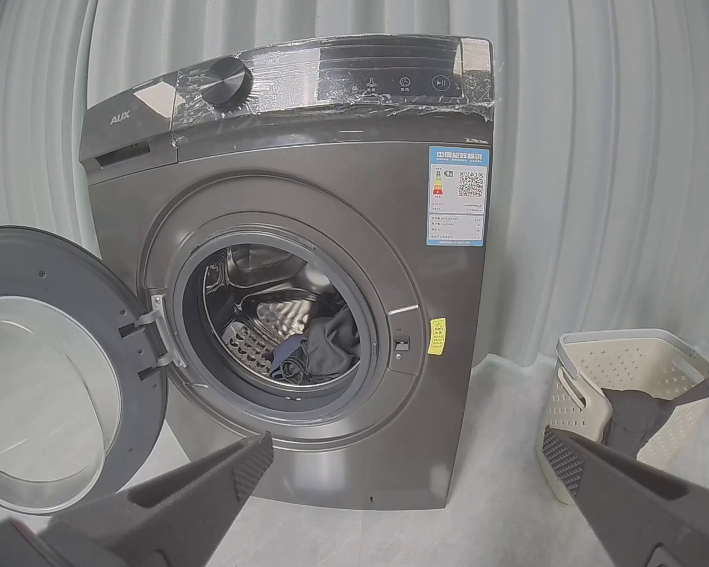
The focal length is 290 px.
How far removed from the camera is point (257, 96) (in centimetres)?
28.3

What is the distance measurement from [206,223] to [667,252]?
142.3 centimetres

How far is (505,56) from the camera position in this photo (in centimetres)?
62.6

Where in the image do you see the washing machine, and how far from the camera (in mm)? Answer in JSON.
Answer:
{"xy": [315, 198], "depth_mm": 327}

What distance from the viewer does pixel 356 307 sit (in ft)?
1.193

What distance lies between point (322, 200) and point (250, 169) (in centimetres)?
9.2

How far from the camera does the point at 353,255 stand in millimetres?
348

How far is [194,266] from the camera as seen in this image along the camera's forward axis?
1.259ft

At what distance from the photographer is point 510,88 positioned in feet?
2.228

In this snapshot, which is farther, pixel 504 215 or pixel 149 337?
pixel 504 215

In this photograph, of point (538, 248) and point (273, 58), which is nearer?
point (273, 58)

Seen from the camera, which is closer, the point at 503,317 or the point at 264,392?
the point at 264,392

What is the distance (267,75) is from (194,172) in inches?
5.61

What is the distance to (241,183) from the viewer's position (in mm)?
337

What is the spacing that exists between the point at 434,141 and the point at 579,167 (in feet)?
2.682

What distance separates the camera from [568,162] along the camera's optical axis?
26.87 inches

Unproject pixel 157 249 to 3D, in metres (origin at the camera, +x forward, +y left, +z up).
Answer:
(0.391, 0.292, 0.051)

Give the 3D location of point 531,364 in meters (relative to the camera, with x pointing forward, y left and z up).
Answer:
(0.961, -0.680, -0.318)
